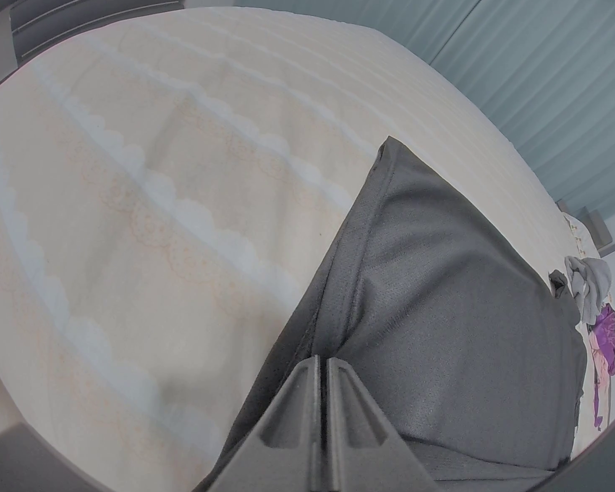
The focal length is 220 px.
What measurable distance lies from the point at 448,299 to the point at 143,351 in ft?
0.613

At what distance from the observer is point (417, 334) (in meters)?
0.119

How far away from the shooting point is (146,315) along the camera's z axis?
8.2cm

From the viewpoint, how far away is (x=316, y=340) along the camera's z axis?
10.1 cm

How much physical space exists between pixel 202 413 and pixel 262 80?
0.260 meters

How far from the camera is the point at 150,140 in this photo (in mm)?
116

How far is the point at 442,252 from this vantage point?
156mm

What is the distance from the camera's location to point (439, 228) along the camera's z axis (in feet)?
0.547

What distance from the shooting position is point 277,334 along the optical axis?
0.323ft

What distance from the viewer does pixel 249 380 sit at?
0.085 metres

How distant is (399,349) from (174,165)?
0.170 meters

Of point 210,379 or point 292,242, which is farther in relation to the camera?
point 292,242

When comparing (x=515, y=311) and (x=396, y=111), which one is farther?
(x=396, y=111)

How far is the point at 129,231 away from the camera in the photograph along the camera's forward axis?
9.3 cm

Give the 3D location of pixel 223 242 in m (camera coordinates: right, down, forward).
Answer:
(-0.043, -0.002, 0.109)

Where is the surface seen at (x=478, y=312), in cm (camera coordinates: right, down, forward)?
(14.2, 5.6, 14.5)

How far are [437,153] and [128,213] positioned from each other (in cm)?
32.0

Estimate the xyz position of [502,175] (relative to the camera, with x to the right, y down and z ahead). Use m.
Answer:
(0.423, -0.159, 0.357)

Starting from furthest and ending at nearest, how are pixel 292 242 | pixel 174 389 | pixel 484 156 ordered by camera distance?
pixel 484 156
pixel 292 242
pixel 174 389

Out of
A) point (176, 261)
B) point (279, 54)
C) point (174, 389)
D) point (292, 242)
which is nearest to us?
point (174, 389)

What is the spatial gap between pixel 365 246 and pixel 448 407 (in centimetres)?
12.2

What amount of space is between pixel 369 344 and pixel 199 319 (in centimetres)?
8.5

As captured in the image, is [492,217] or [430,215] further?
[492,217]
